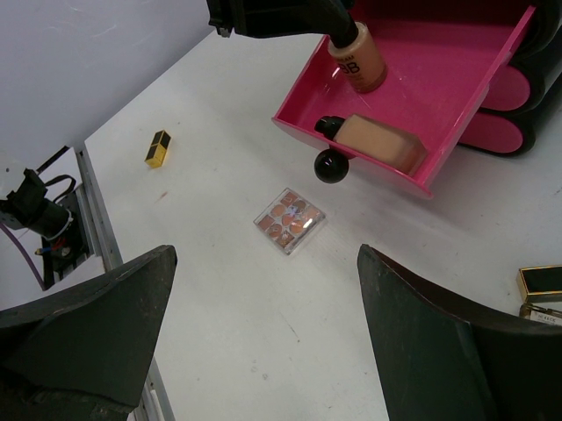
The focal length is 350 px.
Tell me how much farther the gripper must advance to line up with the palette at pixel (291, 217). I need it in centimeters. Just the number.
18.9

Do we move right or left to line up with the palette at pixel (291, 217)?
right

